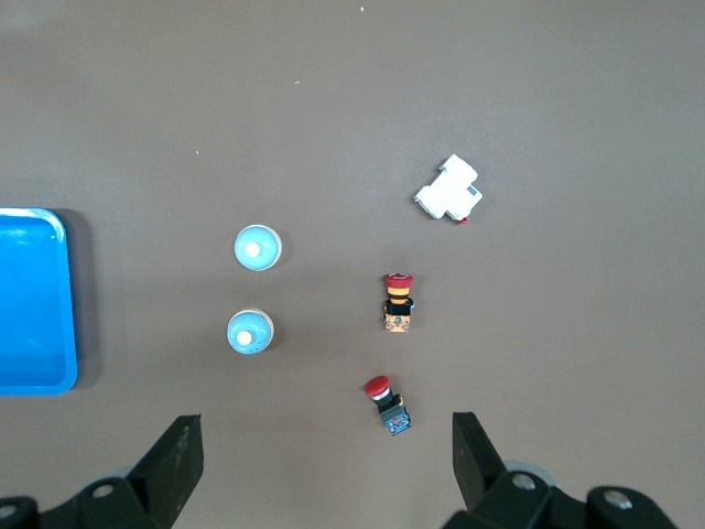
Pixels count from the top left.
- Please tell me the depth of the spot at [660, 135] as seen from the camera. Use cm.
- 57.7 centimeters.
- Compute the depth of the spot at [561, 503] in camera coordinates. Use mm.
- 103 millimeters.
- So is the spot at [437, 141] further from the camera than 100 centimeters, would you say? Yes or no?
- No.
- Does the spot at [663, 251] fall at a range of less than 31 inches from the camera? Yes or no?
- Yes.
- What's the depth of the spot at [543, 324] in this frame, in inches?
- 24.0 inches.
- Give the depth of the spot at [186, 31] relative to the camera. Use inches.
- 22.4 inches.
